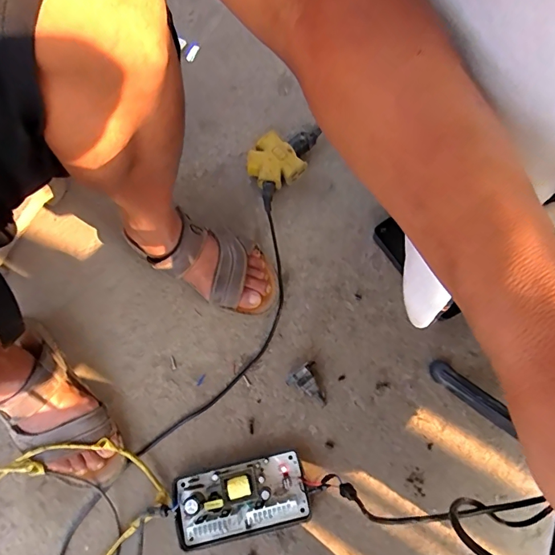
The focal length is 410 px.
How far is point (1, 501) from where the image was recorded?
0.561 m

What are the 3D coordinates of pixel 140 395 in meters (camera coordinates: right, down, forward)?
(-0.198, 0.170, 0.594)

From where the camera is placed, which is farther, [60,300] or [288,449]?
[60,300]

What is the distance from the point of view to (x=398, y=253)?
0.612 meters

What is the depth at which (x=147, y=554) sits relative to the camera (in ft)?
1.779

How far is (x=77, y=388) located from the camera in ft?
1.857

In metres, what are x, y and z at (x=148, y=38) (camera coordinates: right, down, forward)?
(-0.070, -0.129, 0.223)

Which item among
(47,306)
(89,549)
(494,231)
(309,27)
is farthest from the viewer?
(47,306)

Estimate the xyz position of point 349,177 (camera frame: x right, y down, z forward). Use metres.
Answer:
(0.121, -0.168, 0.694)

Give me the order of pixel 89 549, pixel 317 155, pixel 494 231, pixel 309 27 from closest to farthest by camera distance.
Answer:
pixel 494 231 < pixel 309 27 < pixel 89 549 < pixel 317 155

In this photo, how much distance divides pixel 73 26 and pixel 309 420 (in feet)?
1.702

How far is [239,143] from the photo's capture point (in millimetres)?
692

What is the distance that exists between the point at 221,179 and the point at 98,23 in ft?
1.610

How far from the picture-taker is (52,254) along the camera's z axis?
65.2 cm

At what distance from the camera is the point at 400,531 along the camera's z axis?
53.3cm

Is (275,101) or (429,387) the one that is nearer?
(429,387)

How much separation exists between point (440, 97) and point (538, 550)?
23.74 inches

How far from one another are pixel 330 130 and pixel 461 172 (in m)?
0.102

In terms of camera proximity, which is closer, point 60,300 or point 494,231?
point 494,231

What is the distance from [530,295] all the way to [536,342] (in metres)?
0.016

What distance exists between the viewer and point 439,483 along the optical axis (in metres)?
0.547

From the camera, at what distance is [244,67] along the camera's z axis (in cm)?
75.1

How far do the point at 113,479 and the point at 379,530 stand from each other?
357mm
